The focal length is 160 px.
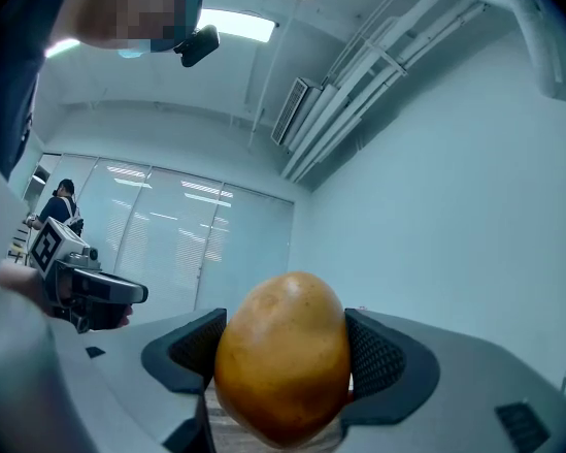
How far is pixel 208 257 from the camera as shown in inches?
76.46

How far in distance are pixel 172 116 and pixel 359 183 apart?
347.2 centimetres

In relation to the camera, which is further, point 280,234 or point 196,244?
point 280,234

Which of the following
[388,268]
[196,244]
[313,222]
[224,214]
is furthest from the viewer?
[313,222]

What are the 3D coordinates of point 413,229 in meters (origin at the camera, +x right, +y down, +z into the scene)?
(0.935, 0.013, 0.916)

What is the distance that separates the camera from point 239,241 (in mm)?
2136

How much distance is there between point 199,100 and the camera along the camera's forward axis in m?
2.046

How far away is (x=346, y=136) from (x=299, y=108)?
0.880 m

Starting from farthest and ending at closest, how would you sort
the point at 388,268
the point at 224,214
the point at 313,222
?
the point at 313,222 → the point at 224,214 → the point at 388,268

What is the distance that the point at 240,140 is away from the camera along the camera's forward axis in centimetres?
261.7

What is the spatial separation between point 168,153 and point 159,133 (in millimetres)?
567

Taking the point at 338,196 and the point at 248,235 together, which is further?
the point at 248,235

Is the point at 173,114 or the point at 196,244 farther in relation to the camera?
the point at 173,114

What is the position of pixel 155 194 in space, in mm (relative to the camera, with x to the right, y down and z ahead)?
(-1858, -482, 1904)

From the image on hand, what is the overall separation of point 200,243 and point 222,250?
0.310 m

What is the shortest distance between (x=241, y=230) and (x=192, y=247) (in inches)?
28.06

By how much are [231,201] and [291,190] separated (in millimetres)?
1025

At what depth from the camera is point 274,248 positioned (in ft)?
7.467

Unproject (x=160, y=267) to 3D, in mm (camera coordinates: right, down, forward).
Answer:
(-1594, 517, 1691)

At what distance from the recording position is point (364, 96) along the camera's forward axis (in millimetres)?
1180

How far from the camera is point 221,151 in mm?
2435

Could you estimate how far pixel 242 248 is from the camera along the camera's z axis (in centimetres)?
212.6

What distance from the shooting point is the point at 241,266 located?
80.63 inches
